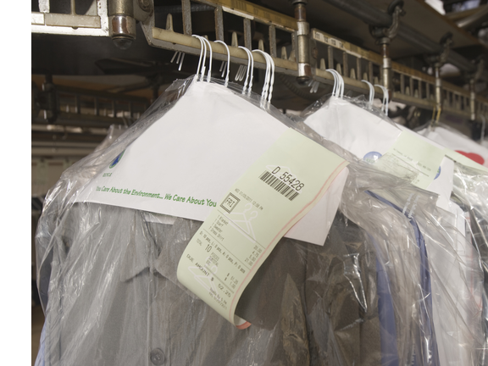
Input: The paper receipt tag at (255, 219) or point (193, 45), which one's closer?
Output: It looks like the paper receipt tag at (255, 219) is nearer.
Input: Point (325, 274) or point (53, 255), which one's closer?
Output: It looks like point (325, 274) is nearer.
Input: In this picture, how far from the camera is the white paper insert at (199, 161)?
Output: The white paper insert at (199, 161) sits about 58.6 cm away.
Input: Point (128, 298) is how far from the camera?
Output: 59.9 cm, roughly.
